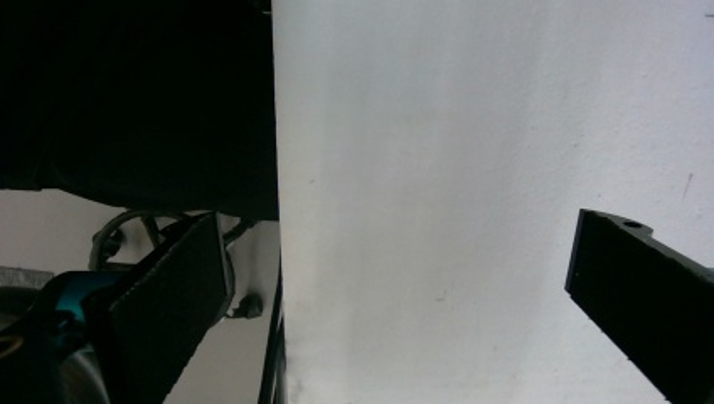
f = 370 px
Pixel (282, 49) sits 194 mm from the camera.
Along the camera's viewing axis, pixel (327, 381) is 250 mm out.
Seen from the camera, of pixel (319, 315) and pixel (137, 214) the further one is pixel (137, 214).
